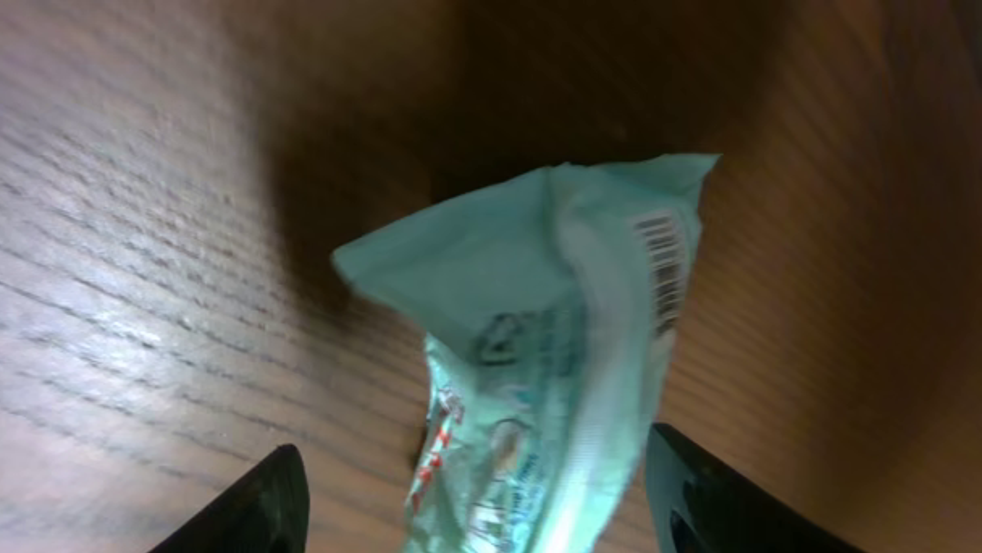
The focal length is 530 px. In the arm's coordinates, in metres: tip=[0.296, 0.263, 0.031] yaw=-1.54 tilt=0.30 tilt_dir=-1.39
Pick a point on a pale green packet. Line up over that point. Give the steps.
Pale green packet: at (535, 269)
Where the gripper would land: (443, 442)
Error right in the image ~ 0.017 m
Error up in the image ~ 0.036 m
Image right, in the arm's axes = (cos(yaw), sin(yaw)) = (cos(-1.54), sin(-1.54)) = (0.031, -1.000)
Image up, in the arm's axes = (-sin(yaw), cos(yaw)) = (1.000, 0.031)
Move = error right * image right + error up * image up = 0.017 * (0.031, -1.000) + 0.036 * (1.000, 0.031) = (0.037, -0.016) m
New position = tip + move = (0.296, 0.263) + (0.037, -0.016) = (0.333, 0.247) m
Distance to move = sqrt(0.037**2 + (-0.016)**2) = 0.040 m
Lined up before moving (within 0.02 m)? 0.040 >= 0.02, so no
